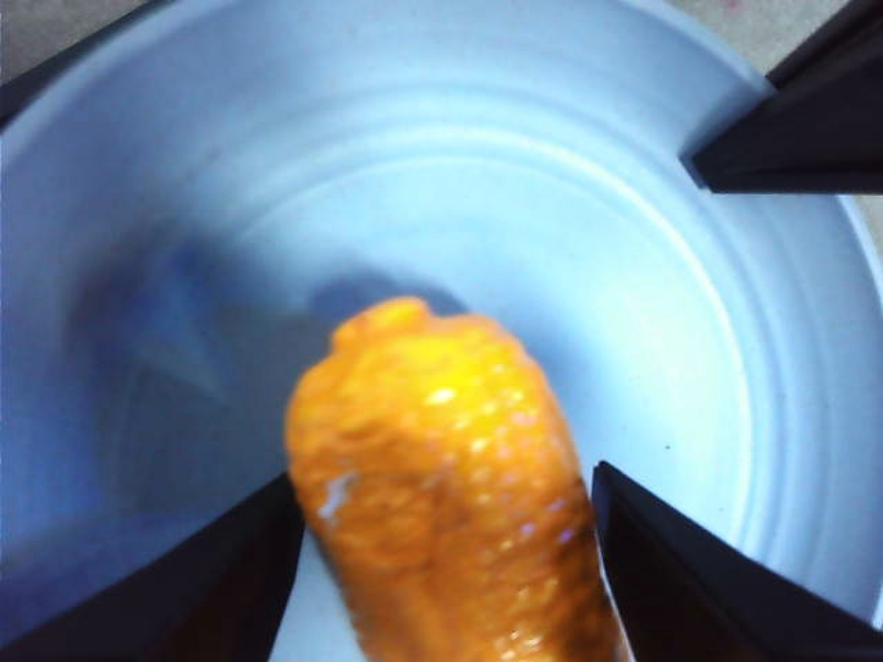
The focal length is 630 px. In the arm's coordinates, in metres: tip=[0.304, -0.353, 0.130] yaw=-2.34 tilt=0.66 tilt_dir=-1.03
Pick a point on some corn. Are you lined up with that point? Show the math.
Corn: pixel (442, 483)
Spot straight below the gripper: (456, 482)
Offset right in the picture ≈ -0.007 m
Offset up in the picture ≈ -0.001 m
Picture right, in the arm's axes = (cos(yaw), sin(yaw)) = (cos(-2.34), sin(-2.34)) = (-0.696, -0.718)
Picture up, in the arm's axes = (-sin(yaw), cos(yaw)) = (0.718, -0.696)
Move = offset right × picture right + offset up × picture up = -0.007 × (-0.696, -0.718) + (-0.001) × (0.718, -0.696) = (0.004, 0.006) m
Goal = tip + move = (0.304, -0.353) + (0.004, 0.006) = (0.308, -0.347) m
Length of the move = √(0.004² + 0.006²) = 0.007 m
Lined up (within 0.02 m)? 0.007 < 0.02, so yes
